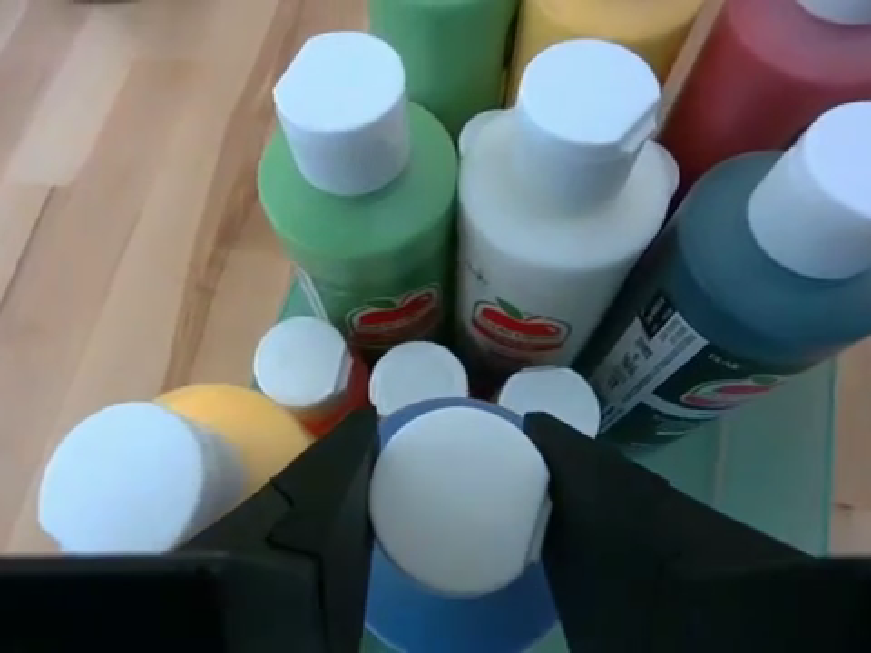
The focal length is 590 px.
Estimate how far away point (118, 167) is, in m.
0.319
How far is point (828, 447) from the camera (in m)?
0.240
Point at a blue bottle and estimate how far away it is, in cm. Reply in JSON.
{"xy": [458, 543], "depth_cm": 8.2}
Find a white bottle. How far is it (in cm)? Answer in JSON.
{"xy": [567, 216], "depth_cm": 12.9}
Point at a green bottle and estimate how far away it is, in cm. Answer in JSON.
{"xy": [356, 200], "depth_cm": 13.3}
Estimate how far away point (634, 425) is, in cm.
20.5
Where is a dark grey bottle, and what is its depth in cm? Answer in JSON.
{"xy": [764, 272], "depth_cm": 12.1}
